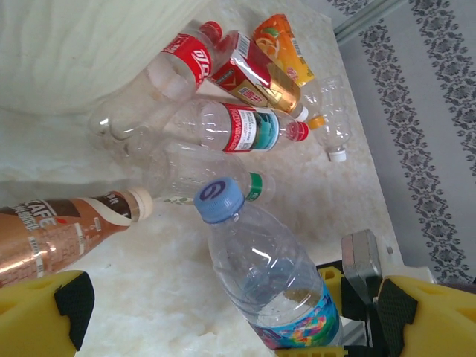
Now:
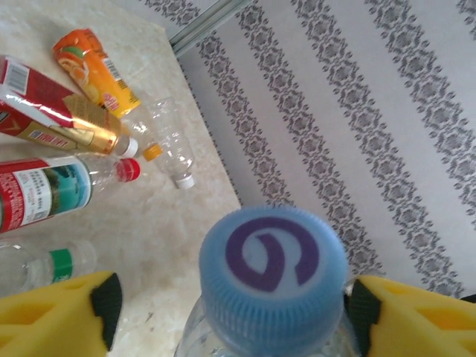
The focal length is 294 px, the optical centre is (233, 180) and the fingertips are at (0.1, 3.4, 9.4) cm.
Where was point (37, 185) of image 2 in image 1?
[250, 122]
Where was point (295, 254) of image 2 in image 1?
out of view
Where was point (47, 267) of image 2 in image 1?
[248, 182]
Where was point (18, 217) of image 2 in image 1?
[236, 142]
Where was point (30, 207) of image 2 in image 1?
[243, 136]
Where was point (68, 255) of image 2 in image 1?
[260, 180]
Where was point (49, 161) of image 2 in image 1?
[255, 108]
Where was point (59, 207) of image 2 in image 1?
[257, 143]
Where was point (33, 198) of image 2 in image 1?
[246, 131]
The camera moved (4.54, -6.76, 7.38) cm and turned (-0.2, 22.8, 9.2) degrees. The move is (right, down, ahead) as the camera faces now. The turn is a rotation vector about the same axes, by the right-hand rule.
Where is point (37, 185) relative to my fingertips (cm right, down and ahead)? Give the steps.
Same point in image 1: (250, 122)
Lens distortion: small
Without the rotation = (250, 122) rotated by (0.2, -22.8, -9.2) degrees = (119, 125)
Disparity in x = 119 - 37 = 82 px
Pixels from centre = 119 - 233 = -114 px
Depth = (focal length * move right - pixels from centre * move ahead) / disparity = (294 * 4.54 - (-114) * 7.38) / 82 = (1334.76 - (-841.32)) / 82 = 2176.08 / 82 = 26.5 cm
Right of the camera ≈ -17.9 cm
Down from the camera ≈ 0.4 cm
From the fingertips = (right, down, depth) - fingertips = (-17.9, 0.4, 26.5) - (0.1, 3.4, 9.4) = (-18.0, -3.0, 17.1) cm
Would the fingertips close on that exact spot? no
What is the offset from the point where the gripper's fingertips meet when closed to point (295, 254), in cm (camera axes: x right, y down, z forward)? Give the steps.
Same point in image 1: out of view, so can't triangulate
Depth by eye ≈ 9.1 cm
Right of the camera = (x - centre x) * depth / focal length = (295 - 233) * 9.1 / 294 = 1.9 cm
Down from the camera = (y - centre y) * depth / focal length = (254 - 180) * 9.1 / 294 = 2.3 cm
From the fingertips = (right, down, depth) - fingertips = (1.9, 2.3, 9.1) - (0.1, 3.4, 9.4) = (1.8, -1.1, -0.3) cm
Would the fingertips close on that exact spot? maybe
